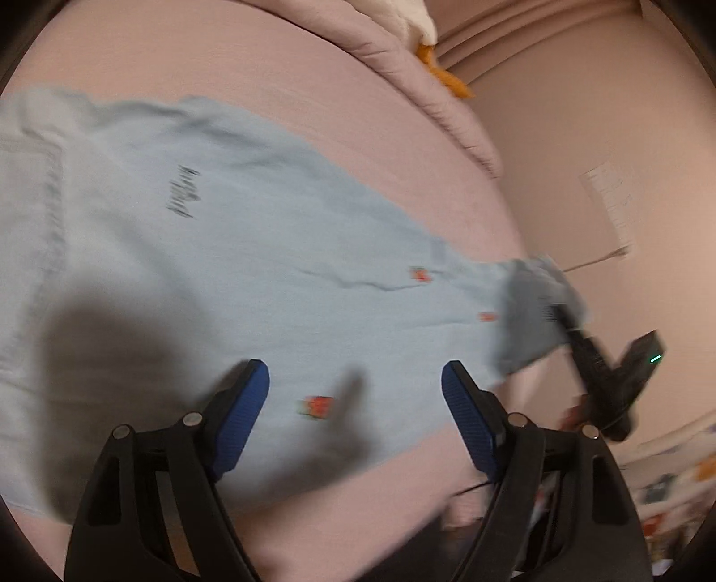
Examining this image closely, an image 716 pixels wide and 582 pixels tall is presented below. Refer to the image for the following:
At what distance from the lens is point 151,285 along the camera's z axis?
0.304ft

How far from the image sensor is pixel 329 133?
0.227 metres

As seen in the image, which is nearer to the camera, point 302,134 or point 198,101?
point 198,101

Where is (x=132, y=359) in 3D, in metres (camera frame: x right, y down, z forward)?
(-0.088, 0.027, 0.078)

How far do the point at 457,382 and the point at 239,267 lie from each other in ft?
0.357

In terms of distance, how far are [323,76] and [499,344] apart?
40.9cm

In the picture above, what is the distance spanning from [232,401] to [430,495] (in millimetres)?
170

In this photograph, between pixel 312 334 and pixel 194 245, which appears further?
pixel 312 334

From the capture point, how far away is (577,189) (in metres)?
0.851

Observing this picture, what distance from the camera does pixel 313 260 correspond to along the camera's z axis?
157 mm

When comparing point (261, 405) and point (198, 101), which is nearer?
point (261, 405)

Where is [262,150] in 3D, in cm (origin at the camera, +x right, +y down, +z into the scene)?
(-6.1, -9.1, 15.2)

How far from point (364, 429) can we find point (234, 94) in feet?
0.849

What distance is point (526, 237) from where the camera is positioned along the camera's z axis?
1.049 m

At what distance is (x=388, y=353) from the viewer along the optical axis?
0.572 feet

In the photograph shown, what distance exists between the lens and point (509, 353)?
0.980 ft

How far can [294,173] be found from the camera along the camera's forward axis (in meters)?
0.169
